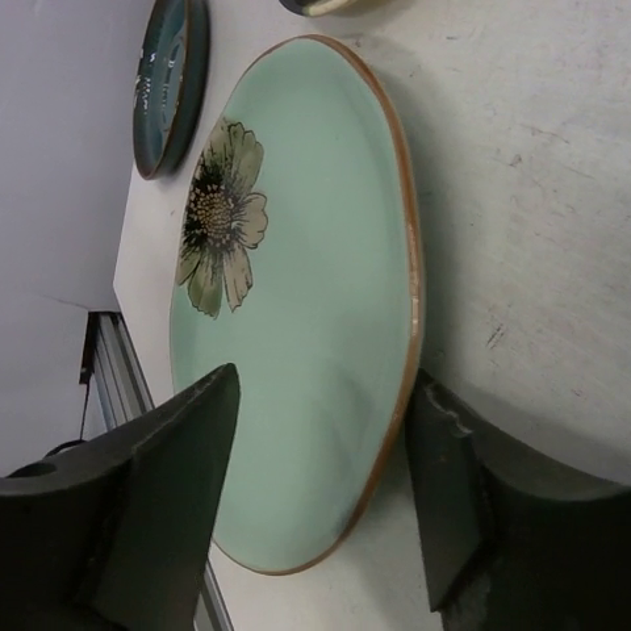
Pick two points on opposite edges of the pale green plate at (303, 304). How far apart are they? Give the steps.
Real size ≈ 17.8 cm
Edges: (297, 38), (297, 569)
Apparent size = 569 - 38 = 531 px
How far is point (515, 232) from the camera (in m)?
0.128
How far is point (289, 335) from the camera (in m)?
0.203
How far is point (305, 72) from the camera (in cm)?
17.9
